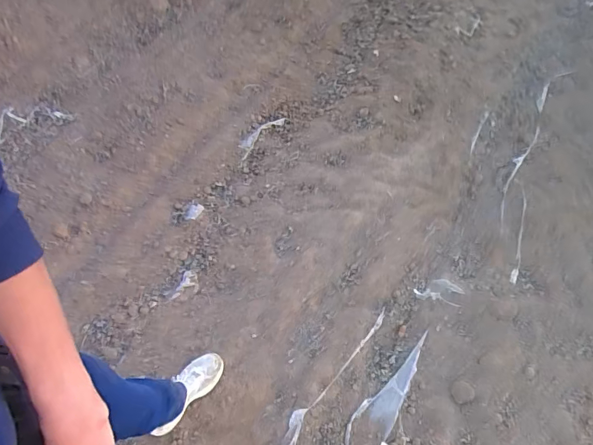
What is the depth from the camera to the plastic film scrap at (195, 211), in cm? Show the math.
Edges: (199, 203), (185, 220)
True size parallel to the image plane ~ 8.4 cm
Size in the image = sqrt((199 - 185)**2 + (220 - 203)**2) = 22 px
Focal length ~ 410 px
Depth = focal length * true size / size in the image = 410 * 8.4 / 22 = 156.5 cm
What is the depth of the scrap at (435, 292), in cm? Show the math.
Edges: (414, 294), (460, 305)
True size parallel to the image plane ~ 17.6 cm
Size in the image = sqrt((460 - 414)**2 + (305 - 294)**2) = 47 px
Depth = focal length * true size / size in the image = 410 * 17.6 / 47 = 153.5 cm
